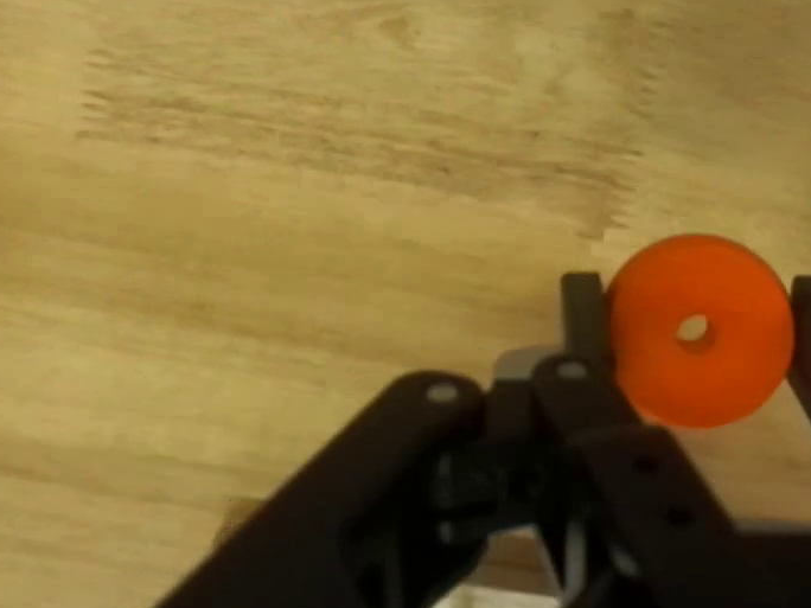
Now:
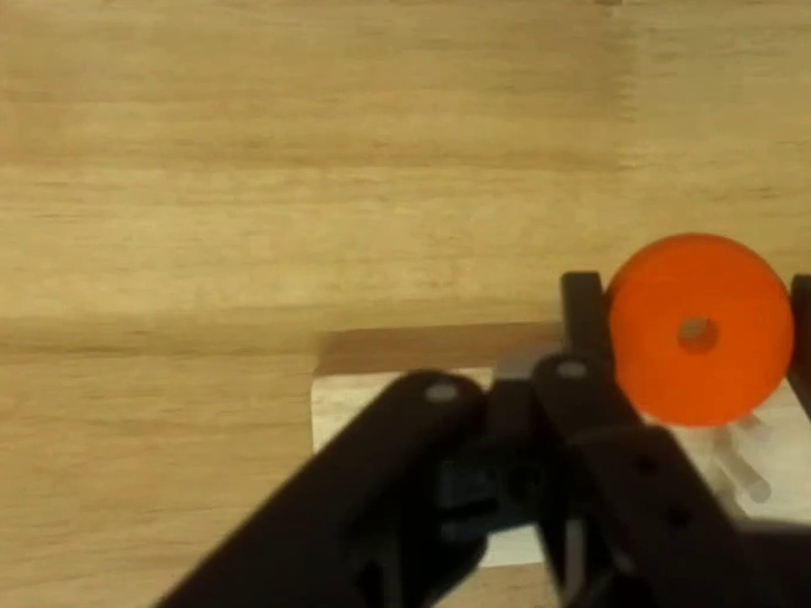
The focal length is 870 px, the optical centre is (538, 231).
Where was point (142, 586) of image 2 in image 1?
out of view
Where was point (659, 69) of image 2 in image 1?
hidden
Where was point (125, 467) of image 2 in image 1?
[15, 581]
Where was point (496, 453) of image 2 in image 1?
on the gripper
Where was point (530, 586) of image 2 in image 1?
out of view
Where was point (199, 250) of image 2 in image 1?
[126, 396]
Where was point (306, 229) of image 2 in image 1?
[236, 396]
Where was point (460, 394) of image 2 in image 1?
on the gripper
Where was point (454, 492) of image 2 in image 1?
on the gripper
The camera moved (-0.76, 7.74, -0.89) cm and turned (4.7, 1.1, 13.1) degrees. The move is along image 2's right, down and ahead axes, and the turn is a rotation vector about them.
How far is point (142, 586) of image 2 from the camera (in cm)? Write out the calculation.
Same point in image 1: out of view, so can't triangulate
Depth by eye ≈ 22.7 cm
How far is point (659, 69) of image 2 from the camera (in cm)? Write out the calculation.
Same point in image 1: hidden, so can't triangulate
Depth by eye ≈ 23.4 cm
